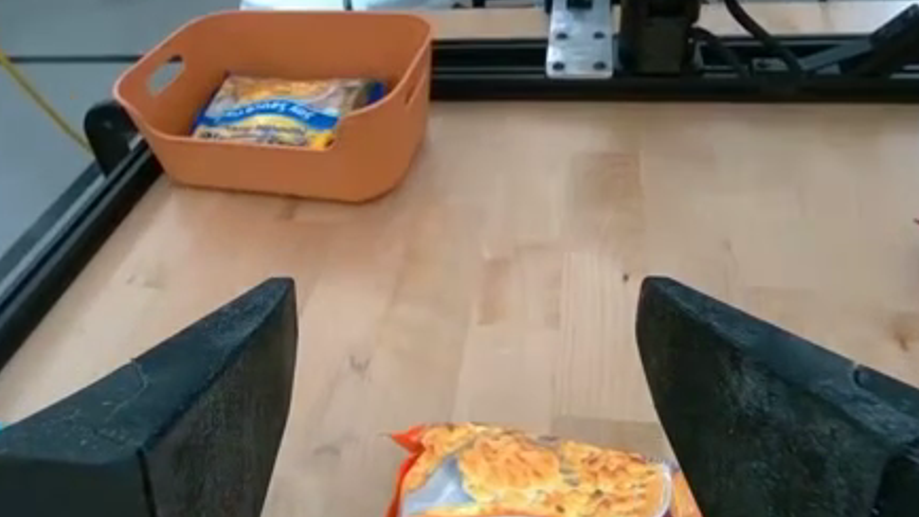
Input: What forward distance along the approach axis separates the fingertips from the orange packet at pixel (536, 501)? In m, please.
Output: 0.102 m
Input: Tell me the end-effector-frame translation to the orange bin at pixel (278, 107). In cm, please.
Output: left 11.0 cm, down 5.2 cm, forward 39.7 cm
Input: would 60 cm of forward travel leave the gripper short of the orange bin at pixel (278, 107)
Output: no
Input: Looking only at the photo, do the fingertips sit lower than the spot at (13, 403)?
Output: no
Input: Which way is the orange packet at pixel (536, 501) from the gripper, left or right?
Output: right
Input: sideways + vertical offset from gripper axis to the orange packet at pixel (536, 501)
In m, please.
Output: right 0.035 m, down 0.134 m
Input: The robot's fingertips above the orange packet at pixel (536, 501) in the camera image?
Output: yes
